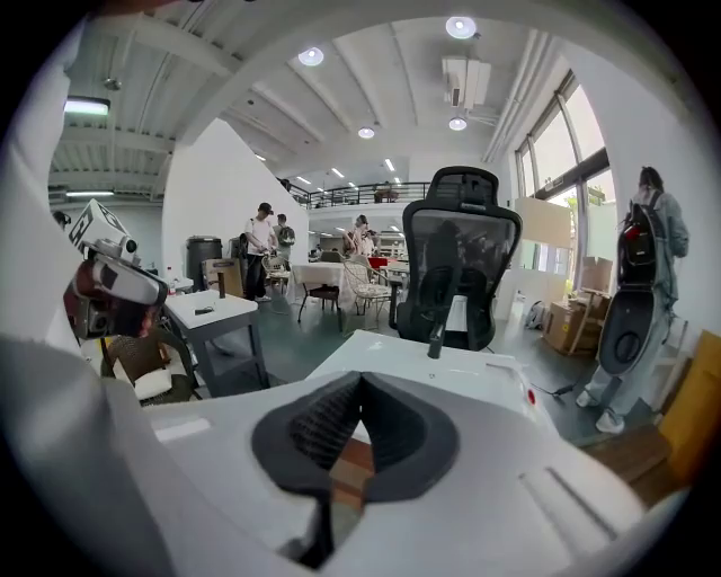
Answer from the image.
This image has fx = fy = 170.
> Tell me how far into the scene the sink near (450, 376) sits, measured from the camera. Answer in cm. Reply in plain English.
Somewhere near 44 cm.
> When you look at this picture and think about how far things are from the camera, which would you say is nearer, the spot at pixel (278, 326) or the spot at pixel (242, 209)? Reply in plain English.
That would be the spot at pixel (278, 326).
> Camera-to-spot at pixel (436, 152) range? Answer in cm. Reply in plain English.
Depth: 450 cm.
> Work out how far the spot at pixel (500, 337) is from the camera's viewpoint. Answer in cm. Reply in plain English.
I'd say 167 cm.
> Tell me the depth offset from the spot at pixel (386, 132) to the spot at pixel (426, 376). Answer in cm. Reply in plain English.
Something like -413 cm.
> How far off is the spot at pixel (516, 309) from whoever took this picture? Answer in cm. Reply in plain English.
Depth: 257 cm.
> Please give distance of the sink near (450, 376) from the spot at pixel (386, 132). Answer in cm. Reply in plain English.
That's roughly 689 cm.
